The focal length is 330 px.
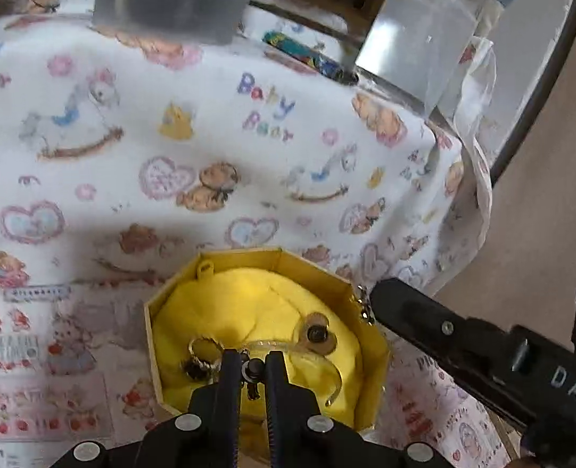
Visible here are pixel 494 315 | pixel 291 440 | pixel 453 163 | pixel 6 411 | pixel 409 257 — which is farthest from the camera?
pixel 409 257

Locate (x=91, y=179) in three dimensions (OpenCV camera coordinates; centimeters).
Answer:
(-9.0, -2.8, 13.1)

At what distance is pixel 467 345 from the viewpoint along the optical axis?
104 mm

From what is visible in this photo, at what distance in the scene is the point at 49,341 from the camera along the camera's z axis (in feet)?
0.432

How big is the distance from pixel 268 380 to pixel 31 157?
0.440 feet

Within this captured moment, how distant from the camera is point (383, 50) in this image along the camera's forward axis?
21.4cm

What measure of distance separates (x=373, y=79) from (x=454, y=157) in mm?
84

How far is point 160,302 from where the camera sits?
145 mm

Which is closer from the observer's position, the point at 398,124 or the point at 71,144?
the point at 71,144

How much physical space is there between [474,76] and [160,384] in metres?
0.300

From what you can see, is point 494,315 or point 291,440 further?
point 494,315

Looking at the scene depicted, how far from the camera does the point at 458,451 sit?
195 millimetres

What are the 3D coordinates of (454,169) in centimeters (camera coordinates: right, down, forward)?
(13.5, -5.5, 23.8)

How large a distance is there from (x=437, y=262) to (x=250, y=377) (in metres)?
0.278

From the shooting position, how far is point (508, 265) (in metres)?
0.259

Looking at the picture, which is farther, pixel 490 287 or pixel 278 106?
pixel 490 287

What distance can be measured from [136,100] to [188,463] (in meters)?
0.129

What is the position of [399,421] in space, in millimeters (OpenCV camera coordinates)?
(82, 127, 192)

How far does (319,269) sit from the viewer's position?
19.7cm

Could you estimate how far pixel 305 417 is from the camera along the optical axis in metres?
0.079

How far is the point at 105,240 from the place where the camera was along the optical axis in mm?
158

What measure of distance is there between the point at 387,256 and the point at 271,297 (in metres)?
0.113

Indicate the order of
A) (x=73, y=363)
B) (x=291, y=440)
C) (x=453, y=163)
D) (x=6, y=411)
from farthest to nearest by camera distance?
(x=453, y=163) → (x=73, y=363) → (x=6, y=411) → (x=291, y=440)
